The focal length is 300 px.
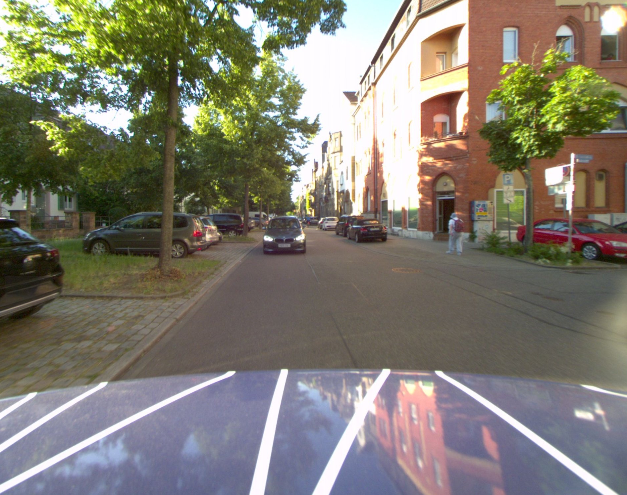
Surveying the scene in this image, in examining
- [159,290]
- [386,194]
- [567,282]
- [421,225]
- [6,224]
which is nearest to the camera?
[159,290]

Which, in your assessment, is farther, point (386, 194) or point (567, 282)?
point (386, 194)

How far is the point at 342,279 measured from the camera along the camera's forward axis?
26.3ft

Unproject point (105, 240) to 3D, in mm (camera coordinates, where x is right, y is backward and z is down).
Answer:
(-7204, -9765, -227)

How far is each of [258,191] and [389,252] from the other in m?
18.1

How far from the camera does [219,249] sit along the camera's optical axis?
1449 centimetres

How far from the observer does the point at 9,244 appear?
3594mm

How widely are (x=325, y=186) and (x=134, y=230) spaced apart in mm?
55615

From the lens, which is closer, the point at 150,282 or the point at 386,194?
the point at 150,282

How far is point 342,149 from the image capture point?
47.0 meters

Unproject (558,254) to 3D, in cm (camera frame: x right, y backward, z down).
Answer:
(806, -1096, 16)

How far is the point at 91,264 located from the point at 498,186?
60.6 feet

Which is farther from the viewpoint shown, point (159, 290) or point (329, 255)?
point (329, 255)

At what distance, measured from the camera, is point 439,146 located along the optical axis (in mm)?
17013

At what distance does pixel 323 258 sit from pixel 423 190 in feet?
30.6

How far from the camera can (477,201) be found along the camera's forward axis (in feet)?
54.2

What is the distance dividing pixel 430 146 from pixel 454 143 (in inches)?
50.4

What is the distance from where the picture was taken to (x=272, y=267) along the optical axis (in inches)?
383

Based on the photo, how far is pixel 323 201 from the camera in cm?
6585

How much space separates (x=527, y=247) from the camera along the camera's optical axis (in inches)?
479

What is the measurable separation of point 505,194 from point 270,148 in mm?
11430

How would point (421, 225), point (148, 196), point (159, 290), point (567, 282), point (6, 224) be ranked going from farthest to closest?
point (148, 196) > point (421, 225) > point (6, 224) > point (567, 282) > point (159, 290)

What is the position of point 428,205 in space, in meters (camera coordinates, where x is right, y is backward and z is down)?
(6.49, -17.89, -2.49)
